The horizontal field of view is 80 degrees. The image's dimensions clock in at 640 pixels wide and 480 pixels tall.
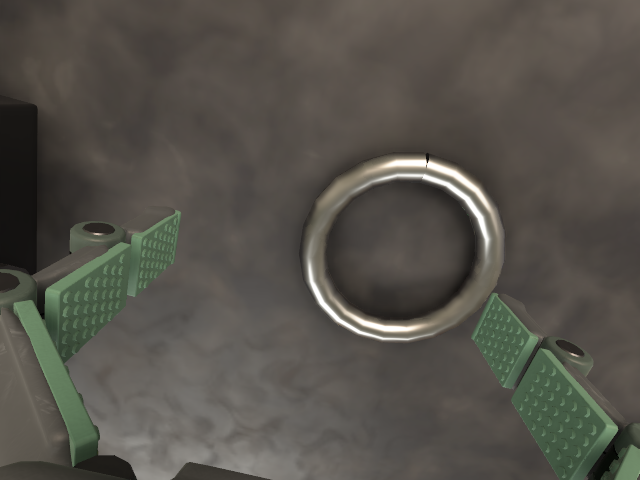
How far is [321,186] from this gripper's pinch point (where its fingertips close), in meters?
0.064

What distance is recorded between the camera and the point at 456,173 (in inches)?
7.60

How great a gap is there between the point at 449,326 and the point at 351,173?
0.349ft

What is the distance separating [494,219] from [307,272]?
0.340 feet

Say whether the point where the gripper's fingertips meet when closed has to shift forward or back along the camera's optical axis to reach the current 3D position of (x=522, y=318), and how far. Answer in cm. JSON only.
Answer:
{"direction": "back", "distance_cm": 2.1}

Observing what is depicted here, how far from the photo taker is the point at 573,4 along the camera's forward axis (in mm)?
179

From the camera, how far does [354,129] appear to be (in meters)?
0.202

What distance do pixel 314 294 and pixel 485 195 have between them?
106mm

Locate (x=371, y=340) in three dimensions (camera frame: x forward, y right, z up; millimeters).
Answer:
(246, 33, -65)

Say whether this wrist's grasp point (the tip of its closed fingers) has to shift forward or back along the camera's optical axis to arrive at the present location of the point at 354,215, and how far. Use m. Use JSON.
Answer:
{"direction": "forward", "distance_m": 0.049}

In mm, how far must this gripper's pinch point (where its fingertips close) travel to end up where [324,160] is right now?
71

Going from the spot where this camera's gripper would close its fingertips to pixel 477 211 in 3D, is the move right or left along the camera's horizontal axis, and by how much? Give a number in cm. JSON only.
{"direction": "right", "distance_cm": 7.6}

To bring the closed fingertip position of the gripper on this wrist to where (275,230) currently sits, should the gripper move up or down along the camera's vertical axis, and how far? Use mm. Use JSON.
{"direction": "up", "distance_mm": 22}

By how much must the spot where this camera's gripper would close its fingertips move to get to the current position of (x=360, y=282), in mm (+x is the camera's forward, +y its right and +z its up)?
(63, 19, -10)

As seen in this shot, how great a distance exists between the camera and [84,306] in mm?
105

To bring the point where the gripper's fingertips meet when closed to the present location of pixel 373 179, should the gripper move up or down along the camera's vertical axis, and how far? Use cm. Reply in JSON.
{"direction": "up", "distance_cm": 4.7}

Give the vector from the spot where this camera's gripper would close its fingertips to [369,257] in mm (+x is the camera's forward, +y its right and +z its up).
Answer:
(57, 24, 6)

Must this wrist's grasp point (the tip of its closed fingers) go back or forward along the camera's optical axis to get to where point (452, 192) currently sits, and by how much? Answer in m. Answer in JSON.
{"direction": "forward", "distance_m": 0.029}

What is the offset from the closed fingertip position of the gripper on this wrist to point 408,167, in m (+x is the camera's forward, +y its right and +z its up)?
(0.023, 0.039, 0.053)

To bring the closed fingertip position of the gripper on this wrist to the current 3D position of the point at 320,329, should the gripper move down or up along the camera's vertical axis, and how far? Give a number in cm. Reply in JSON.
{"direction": "down", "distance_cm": 4.1}
